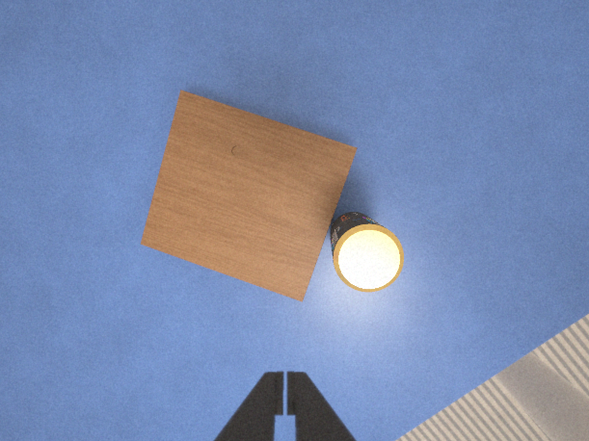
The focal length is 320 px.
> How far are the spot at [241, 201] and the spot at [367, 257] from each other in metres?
0.16
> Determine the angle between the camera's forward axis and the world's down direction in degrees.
8
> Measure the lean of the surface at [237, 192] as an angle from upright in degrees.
90
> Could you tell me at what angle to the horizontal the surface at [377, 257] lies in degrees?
0
